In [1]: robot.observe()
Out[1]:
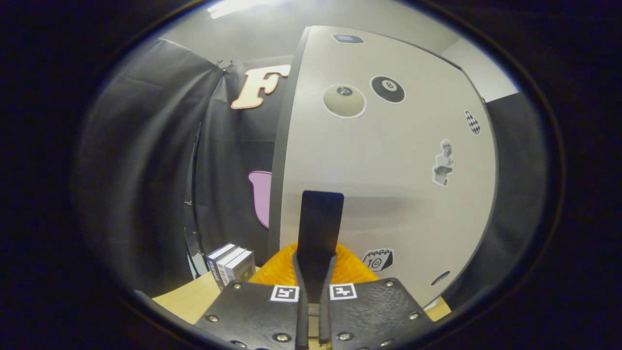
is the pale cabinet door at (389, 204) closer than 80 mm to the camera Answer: No.
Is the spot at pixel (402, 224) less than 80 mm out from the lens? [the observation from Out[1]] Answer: No.
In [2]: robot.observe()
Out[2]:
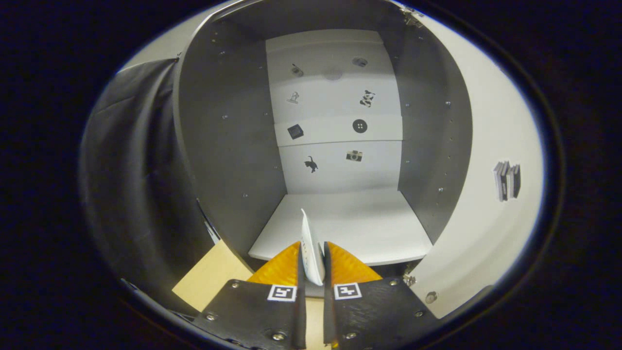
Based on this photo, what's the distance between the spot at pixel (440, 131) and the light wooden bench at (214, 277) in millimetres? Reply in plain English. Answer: It's about 887 mm.
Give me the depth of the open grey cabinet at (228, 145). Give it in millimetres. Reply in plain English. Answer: 237 mm, roughly.
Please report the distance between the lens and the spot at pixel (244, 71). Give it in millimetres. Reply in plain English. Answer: The spot at pixel (244, 71) sits about 243 mm away.
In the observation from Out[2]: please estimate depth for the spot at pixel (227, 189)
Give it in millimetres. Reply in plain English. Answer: The camera is 235 mm from the spot at pixel (227, 189).
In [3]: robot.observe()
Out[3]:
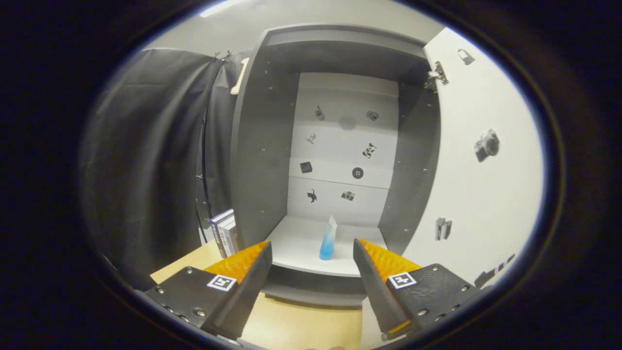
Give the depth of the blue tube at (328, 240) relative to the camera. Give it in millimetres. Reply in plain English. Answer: Its depth is about 340 mm.
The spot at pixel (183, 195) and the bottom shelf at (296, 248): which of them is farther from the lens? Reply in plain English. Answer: The farther one is the spot at pixel (183, 195).
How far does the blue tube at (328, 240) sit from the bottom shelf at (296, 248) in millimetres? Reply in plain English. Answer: Roughly 102 mm in a straight line.
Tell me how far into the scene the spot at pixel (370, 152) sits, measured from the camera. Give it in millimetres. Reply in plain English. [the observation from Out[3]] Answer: 492 mm or so.
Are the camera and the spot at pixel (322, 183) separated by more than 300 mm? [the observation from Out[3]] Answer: Yes.
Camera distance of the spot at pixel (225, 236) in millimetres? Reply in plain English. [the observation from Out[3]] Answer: It's 557 mm away.
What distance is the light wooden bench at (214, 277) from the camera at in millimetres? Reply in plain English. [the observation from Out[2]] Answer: Looks like 453 mm.
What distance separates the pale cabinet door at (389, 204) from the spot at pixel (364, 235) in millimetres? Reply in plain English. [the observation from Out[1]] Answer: The distance is about 45 mm.
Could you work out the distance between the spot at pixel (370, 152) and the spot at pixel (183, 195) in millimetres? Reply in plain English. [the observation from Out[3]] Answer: Looks like 1067 mm.
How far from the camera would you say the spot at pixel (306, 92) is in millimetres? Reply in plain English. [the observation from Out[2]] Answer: Looks like 369 mm.
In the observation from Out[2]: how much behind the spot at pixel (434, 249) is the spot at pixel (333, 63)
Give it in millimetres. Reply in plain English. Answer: 125 mm behind.
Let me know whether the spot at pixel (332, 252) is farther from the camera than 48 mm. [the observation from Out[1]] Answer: Yes.
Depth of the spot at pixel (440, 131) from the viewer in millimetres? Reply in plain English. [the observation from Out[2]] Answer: Estimated at 187 mm.
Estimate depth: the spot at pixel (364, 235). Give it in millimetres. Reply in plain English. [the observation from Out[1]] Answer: The spot at pixel (364, 235) sits about 153 mm away.
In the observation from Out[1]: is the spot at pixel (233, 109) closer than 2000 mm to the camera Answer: Yes.
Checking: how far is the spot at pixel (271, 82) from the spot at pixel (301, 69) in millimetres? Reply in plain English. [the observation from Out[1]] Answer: approx 650 mm
